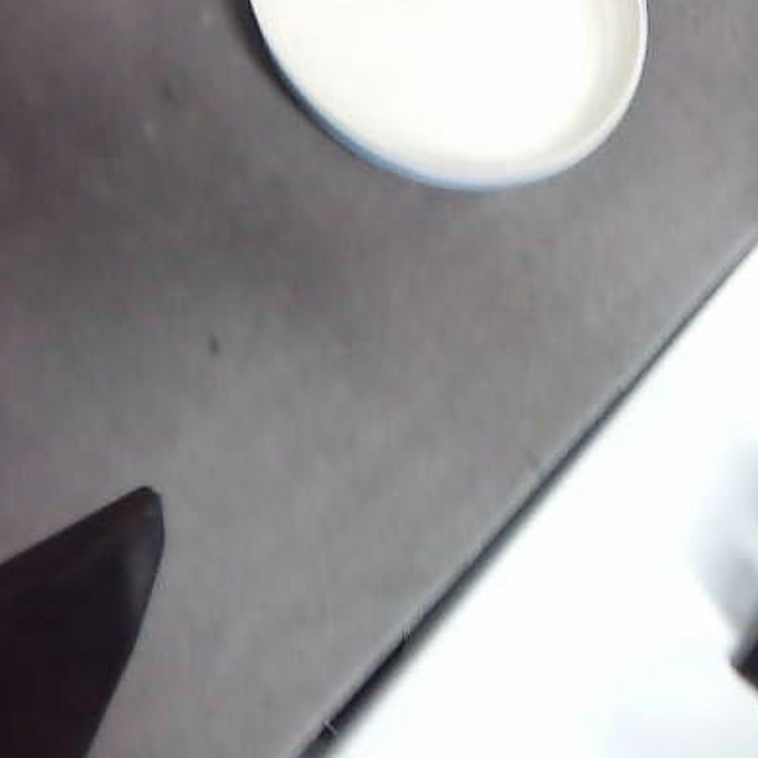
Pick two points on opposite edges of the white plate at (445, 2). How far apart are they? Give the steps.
Actual span ≈ 19.7 cm
Edge pixels: (252, 11), (645, 11)
Span in the image = 645 − 252 = 393 px
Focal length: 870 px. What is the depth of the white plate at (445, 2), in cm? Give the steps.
Distance = focal length × actual span ÷ span in the image = 870 × 19.7 ÷ 393 = 43.6 cm
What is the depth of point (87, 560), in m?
0.101
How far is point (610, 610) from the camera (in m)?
0.417
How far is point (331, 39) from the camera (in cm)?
42.4
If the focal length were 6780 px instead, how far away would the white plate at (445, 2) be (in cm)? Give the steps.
Distance = focal length × actual span ÷ span in the image = 6780 × 19.7 ÷ 393 = 339.9 cm
